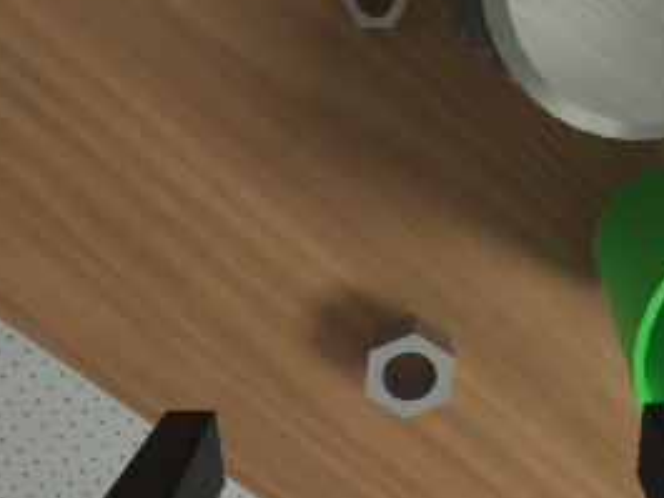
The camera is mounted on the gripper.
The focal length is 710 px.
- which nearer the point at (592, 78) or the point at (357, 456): point at (592, 78)
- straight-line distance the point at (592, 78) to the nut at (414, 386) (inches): 7.1
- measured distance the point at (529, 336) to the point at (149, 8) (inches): 7.3
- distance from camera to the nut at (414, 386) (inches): 11.2
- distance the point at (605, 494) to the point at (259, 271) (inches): 7.1
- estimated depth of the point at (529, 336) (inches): 11.1
